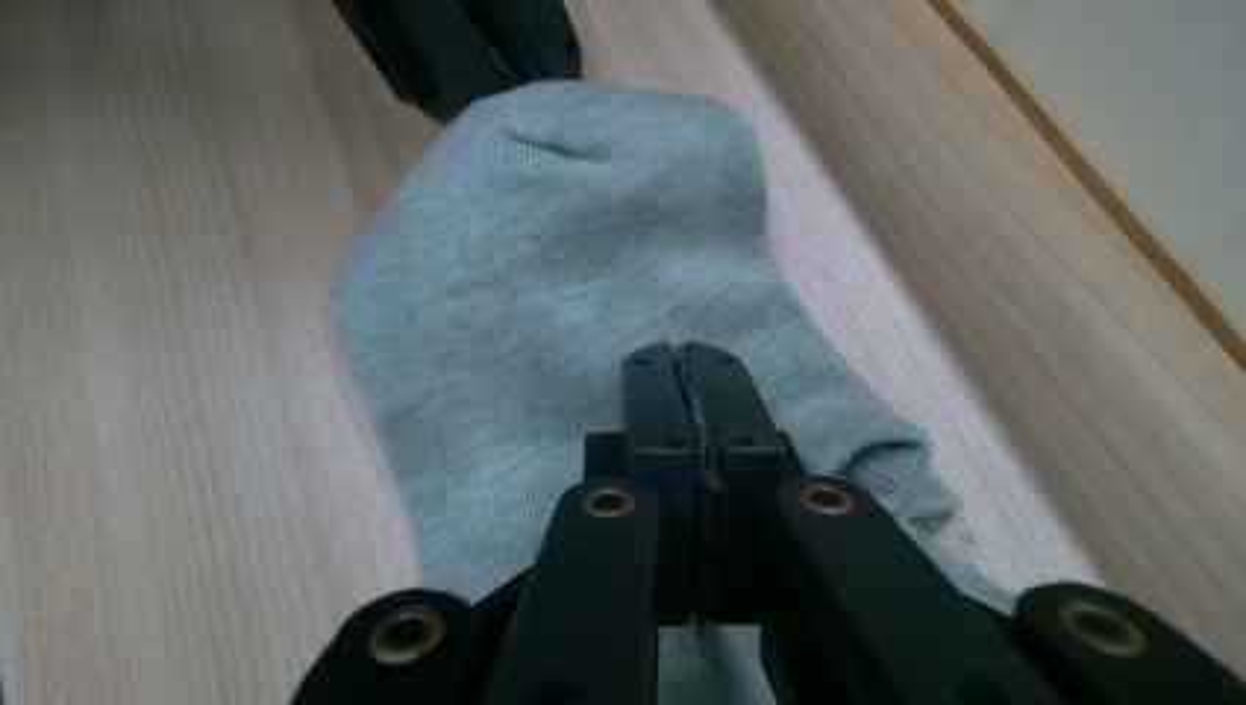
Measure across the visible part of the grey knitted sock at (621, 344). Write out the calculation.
Actual span ~ 7.2 cm
Endpoints: (378, 427), (787, 289)
Apparent span = sqrt((787 - 378)**2 + (427 - 289)**2) = 432 px
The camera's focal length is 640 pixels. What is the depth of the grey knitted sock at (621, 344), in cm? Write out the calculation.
Depth = focal length * actual span / apparent span = 640 * 7.2 / 432 = 10.7 cm
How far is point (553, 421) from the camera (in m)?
0.100
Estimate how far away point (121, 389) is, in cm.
12.5
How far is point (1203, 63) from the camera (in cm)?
9.4
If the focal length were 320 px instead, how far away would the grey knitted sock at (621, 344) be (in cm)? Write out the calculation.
Depth = focal length * actual span / apparent span = 320 * 7.2 / 432 = 5.3 cm
